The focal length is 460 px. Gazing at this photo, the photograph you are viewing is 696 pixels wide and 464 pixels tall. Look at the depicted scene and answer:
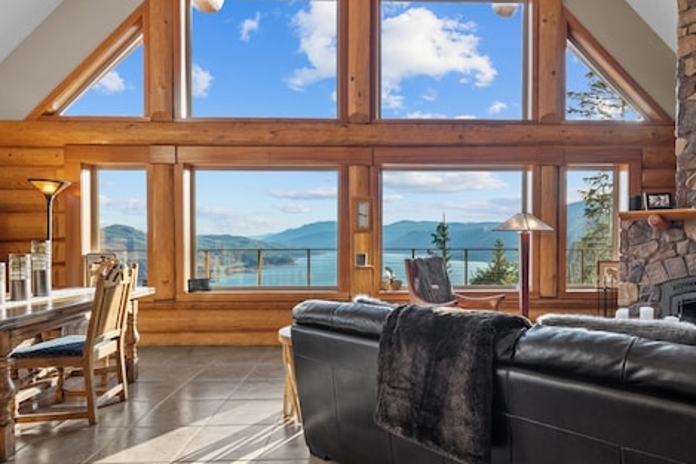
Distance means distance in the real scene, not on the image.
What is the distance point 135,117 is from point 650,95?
601 cm

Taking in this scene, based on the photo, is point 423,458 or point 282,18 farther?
point 282,18

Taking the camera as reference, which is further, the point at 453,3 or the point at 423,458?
the point at 453,3

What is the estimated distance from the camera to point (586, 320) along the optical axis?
5.55ft

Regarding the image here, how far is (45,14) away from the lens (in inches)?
219

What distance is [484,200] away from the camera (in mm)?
6151

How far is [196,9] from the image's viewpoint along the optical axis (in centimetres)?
588

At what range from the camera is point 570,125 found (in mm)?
5308

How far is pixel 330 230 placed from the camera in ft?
19.1

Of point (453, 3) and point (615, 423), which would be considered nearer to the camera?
point (615, 423)

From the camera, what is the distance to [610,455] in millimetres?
1282

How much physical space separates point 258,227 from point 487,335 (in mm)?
4881

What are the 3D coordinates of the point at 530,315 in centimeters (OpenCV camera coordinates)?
(212, 97, 519)

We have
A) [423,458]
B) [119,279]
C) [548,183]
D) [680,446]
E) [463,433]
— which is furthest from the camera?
[548,183]

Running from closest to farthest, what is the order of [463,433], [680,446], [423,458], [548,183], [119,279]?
[680,446]
[463,433]
[423,458]
[119,279]
[548,183]

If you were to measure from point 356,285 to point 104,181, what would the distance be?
10.7 ft

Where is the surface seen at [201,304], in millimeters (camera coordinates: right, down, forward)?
(-1705, 860, 5465)

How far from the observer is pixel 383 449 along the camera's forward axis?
6.81 ft

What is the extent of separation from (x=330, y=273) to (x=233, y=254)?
137 cm

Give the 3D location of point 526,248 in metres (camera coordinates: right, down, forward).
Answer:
(1.79, 0.17, 4.52)

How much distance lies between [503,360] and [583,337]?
28cm

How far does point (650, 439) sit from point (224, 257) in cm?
551

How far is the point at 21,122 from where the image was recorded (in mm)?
5501
